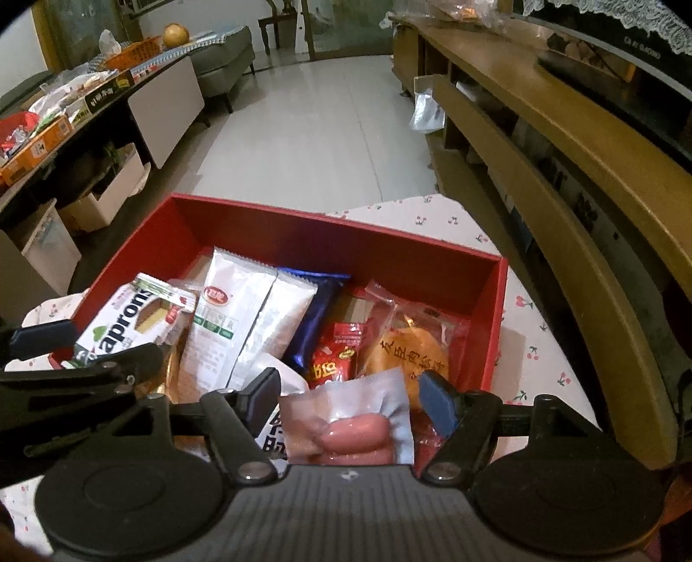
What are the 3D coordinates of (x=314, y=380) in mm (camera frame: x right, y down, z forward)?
(-21, 50, 196)

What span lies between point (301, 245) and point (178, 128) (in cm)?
110.9

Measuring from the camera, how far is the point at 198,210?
0.257 m

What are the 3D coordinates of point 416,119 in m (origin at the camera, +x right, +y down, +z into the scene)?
(0.177, -0.474, 0.739)

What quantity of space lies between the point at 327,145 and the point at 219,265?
0.946 m

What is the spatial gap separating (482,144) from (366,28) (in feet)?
7.476

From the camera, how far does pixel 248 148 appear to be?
104.4cm

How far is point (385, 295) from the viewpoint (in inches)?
8.14

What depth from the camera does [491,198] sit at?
562 millimetres

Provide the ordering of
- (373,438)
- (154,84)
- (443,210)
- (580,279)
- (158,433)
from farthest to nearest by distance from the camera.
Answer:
(154,84), (443,210), (580,279), (373,438), (158,433)

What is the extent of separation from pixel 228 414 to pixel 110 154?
0.973 m

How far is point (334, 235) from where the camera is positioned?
22.1 cm

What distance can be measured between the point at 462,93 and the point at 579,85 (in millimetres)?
218

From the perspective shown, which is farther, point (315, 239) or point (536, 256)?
point (536, 256)

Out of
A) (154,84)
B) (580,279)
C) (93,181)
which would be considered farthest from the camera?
(154,84)

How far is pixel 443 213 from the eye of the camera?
1.034 feet

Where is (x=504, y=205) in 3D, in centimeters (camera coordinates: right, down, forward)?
(29.5, -18.0, 54.4)

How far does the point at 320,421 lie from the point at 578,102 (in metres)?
0.425

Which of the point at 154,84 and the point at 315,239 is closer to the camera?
the point at 315,239

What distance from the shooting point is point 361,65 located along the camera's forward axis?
5.508 feet

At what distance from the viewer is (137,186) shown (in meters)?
0.732

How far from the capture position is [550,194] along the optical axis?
26.5 centimetres
